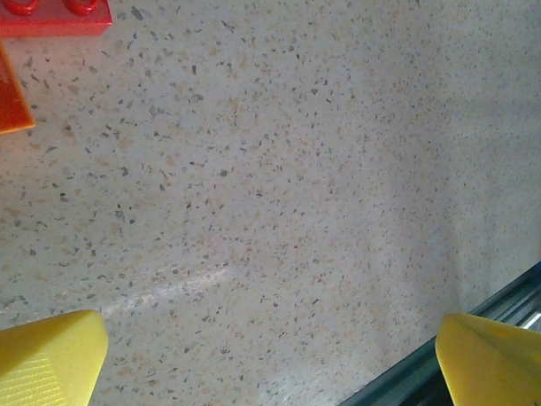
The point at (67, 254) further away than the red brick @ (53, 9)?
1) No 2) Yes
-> 2)
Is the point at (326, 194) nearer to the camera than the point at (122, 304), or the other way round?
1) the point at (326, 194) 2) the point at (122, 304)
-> 2)
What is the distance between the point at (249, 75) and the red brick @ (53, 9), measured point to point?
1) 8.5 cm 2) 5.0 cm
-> 1)
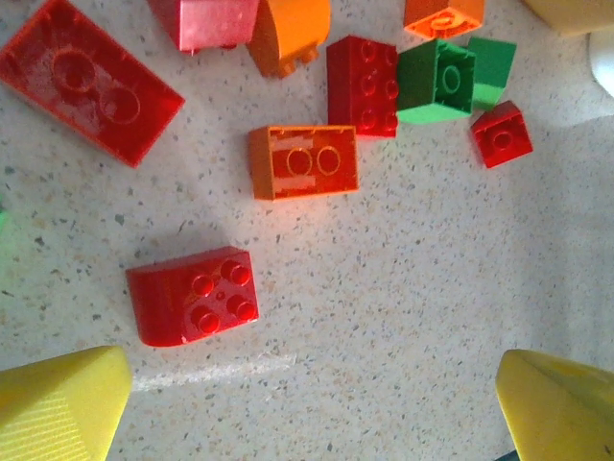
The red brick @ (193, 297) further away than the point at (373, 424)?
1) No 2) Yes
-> 1)
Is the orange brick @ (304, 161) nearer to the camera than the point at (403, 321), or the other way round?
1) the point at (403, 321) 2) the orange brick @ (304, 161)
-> 2)
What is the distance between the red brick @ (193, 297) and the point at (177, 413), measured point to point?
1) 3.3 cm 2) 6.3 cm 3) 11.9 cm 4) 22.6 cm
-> 2)
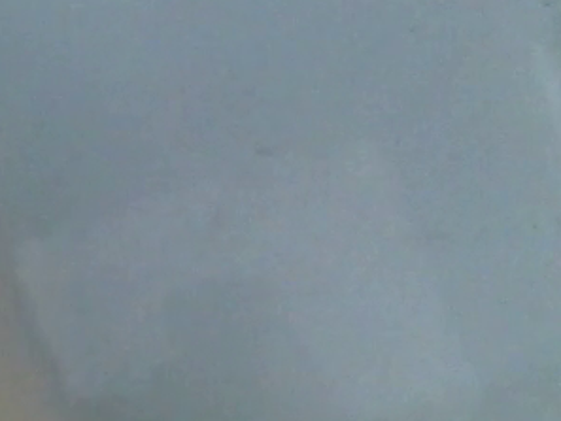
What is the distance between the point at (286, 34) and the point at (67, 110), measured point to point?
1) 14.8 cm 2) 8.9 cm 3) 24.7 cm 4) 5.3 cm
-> 4)
